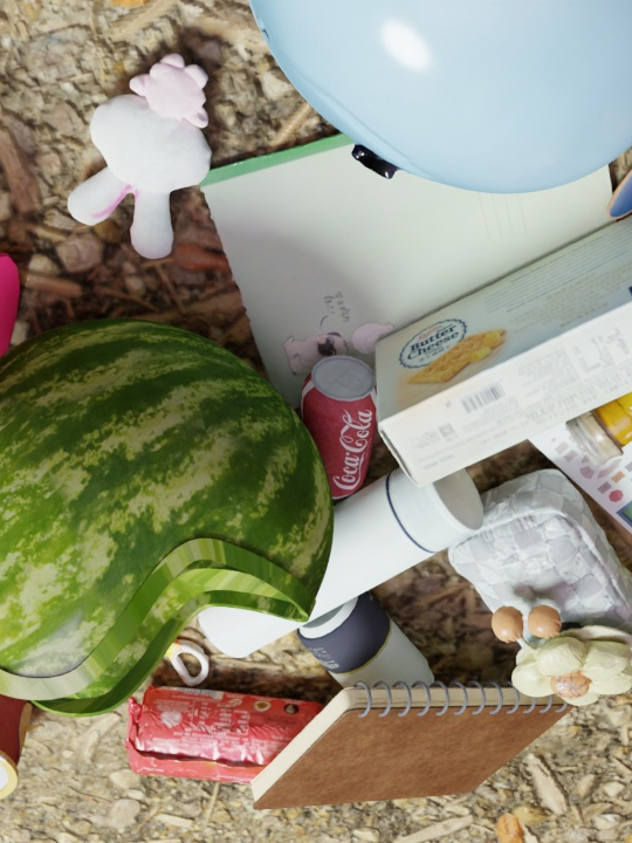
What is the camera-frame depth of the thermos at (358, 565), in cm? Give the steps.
Edges: (199, 628), (473, 482)
Physical span parallel to the image plane ~ 22.7 cm
Apparent span = sqrt((473 - 199)**2 + (628 - 482)**2) = 310 px
Focal length ~ 1070 px
Depth = focal length * physical span / apparent span = 1070 * 22.7 / 310 = 78.4 cm
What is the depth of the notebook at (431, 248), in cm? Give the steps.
Edges: (241, 296), (608, 166)
Physical span parallel to the image plane ~ 25.4 cm
Apparent span = sqrt((608 - 241)**2 + (296 - 166)**2) = 389 px
Depth = focal length * physical span / apparent span = 1070 * 25.4 / 389 = 69.9 cm
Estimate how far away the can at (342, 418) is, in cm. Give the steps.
Edges: (332, 355), (339, 500)
Physical span parallel to the image plane ~ 10.0 cm
Apparent span = sqrt((339 - 332)**2 + (500 - 355)**2) = 145 px
Depth = focal length * physical span / apparent span = 1070 * 10.0 / 145 = 73.8 cm
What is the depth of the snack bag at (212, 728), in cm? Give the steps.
Edges: (127, 702), (311, 720)
Physical span parallel to the image plane ~ 15.4 cm
Apparent span = sqrt((311 - 127)**2 + (720 - 702)**2) = 185 px
Depth = focal length * physical span / apparent span = 1070 * 15.4 / 185 = 89.1 cm
